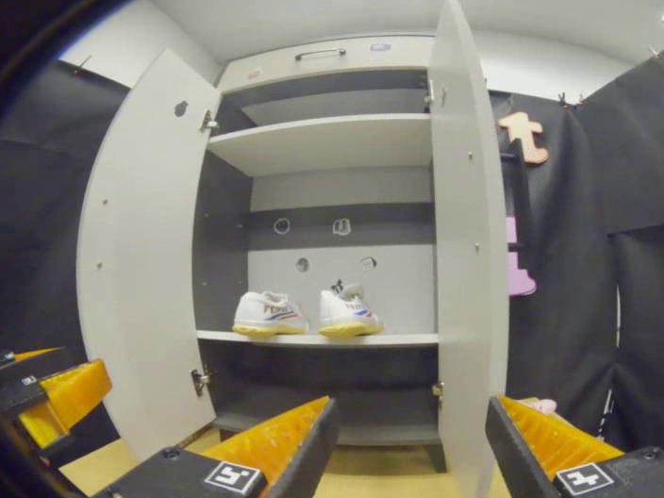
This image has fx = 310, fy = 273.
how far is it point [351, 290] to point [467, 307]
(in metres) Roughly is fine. The distance is about 0.31 metres.
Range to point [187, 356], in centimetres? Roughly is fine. The depth is 49 centimetres.
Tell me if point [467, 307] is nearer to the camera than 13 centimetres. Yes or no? no
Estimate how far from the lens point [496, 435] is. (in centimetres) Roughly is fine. 10 centimetres from the camera.
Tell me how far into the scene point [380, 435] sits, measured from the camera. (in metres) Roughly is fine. I'd estimate 0.41 metres.
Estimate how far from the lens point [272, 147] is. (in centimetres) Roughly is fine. About 66 centimetres.
